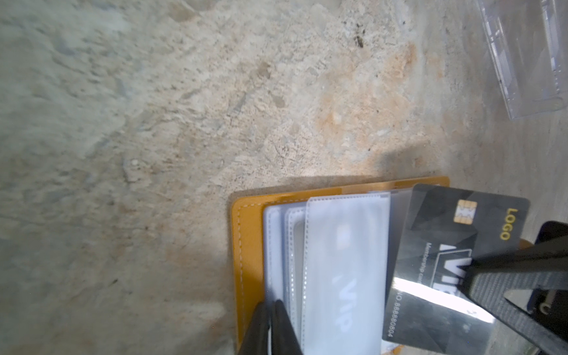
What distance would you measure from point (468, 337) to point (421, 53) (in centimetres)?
15.6

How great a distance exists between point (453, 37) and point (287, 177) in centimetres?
16.0

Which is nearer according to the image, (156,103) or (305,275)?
(156,103)

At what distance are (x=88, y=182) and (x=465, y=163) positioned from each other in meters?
0.236

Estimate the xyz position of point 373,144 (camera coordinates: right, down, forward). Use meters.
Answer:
(0.049, -0.017, 0.125)

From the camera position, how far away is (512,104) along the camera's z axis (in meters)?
0.221

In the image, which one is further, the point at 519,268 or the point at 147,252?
the point at 519,268

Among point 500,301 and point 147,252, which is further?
point 500,301

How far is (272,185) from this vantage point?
93 mm

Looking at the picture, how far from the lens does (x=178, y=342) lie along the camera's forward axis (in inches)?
2.99

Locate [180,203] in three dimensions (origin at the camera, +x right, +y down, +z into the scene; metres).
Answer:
(-0.037, 0.009, 0.075)

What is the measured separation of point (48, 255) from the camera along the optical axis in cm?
5.7

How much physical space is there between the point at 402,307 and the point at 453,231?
0.157ft

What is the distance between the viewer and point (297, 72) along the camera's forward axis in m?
0.097

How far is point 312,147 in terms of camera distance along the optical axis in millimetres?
103

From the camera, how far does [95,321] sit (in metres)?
0.063

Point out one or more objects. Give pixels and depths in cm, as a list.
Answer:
- card holder [250, 250]: 8.7 cm
- black credit card [434, 236]: 12.2 cm

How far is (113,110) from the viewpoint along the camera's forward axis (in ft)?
0.210
